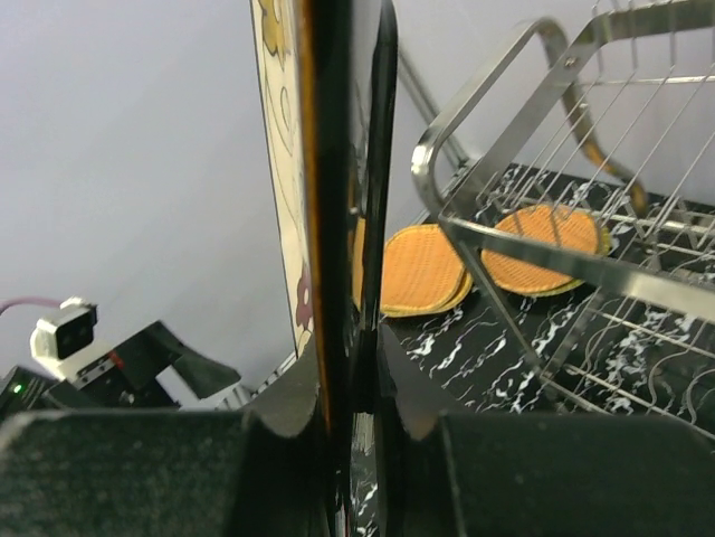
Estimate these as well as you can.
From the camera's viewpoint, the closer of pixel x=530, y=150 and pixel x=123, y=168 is pixel x=123, y=168.
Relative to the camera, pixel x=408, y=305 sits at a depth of 78.4 cm.
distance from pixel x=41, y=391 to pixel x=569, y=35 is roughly 72.8 cm
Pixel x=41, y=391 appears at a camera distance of 42.1 cm.
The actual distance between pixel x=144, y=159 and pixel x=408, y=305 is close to 51.4 cm.
